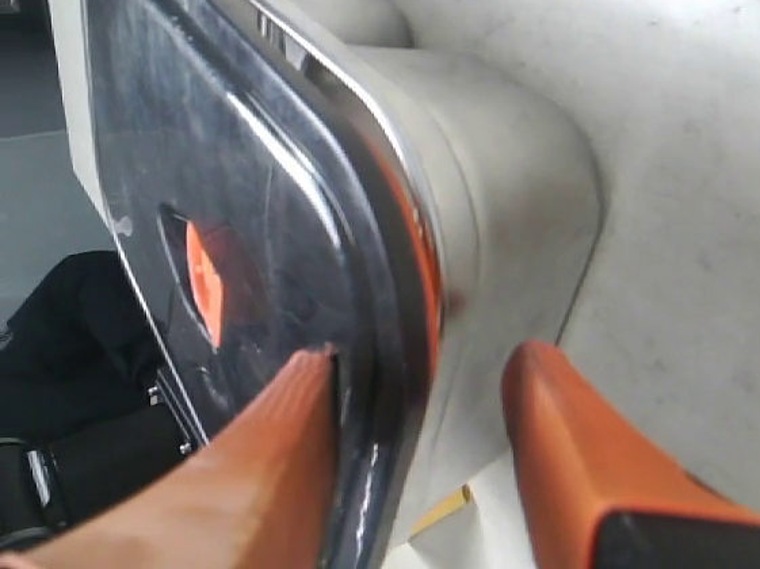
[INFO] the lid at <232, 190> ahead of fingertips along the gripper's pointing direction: 4 centimetres.
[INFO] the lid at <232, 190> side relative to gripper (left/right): Left.
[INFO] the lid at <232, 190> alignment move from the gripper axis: Left by 4 centimetres, then up by 3 centimetres.
